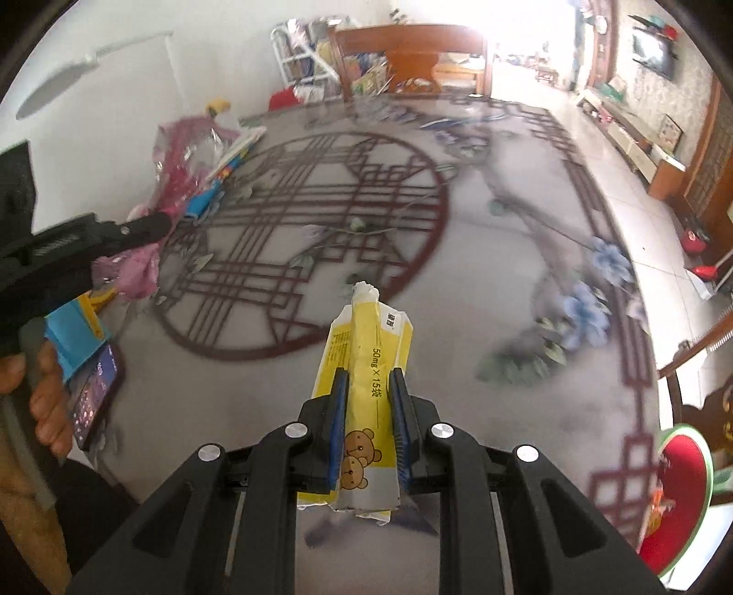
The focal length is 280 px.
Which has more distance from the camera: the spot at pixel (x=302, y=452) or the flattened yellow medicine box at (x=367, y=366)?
flattened yellow medicine box at (x=367, y=366)
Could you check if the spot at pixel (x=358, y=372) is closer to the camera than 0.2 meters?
Yes.
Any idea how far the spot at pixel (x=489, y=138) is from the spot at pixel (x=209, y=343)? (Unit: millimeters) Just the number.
489
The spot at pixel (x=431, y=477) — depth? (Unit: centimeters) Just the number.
6.1
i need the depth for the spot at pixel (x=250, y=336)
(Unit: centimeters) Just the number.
24.7
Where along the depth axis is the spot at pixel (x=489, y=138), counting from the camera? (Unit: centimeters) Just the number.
36.6
